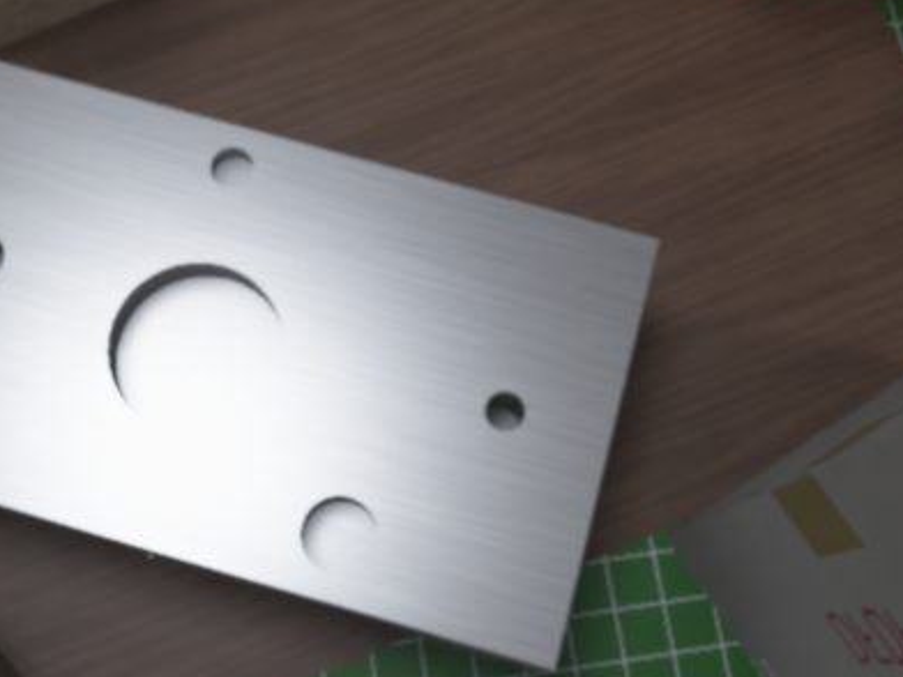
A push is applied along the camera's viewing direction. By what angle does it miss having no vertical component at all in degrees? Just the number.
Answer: 75
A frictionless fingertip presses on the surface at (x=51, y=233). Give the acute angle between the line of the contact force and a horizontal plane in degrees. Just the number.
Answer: 90
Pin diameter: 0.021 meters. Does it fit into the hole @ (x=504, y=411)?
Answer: no
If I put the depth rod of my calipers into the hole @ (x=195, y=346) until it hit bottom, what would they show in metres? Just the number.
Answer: 0.014
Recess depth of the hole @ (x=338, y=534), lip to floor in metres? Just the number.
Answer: 0.013
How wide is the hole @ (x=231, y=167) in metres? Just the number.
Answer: 0.012
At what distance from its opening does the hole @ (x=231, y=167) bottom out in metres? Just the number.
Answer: 0.008
